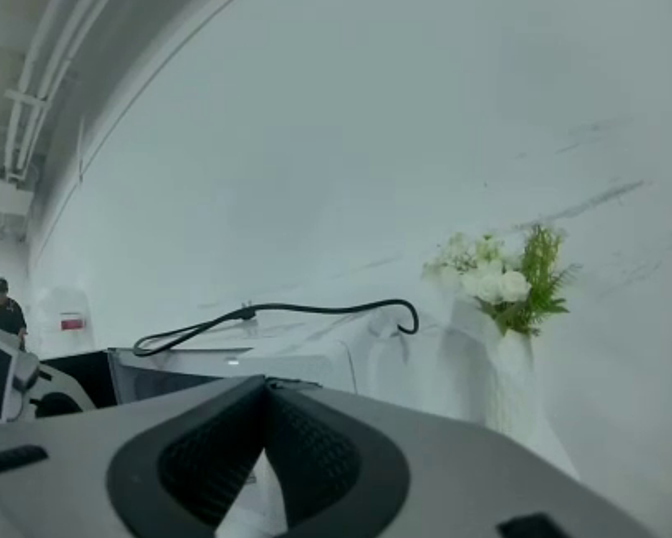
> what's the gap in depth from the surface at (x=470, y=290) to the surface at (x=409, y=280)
5.4 inches
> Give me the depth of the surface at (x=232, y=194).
24.6 inches
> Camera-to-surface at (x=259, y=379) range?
4.1 inches
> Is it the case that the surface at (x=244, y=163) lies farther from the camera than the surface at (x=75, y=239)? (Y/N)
N
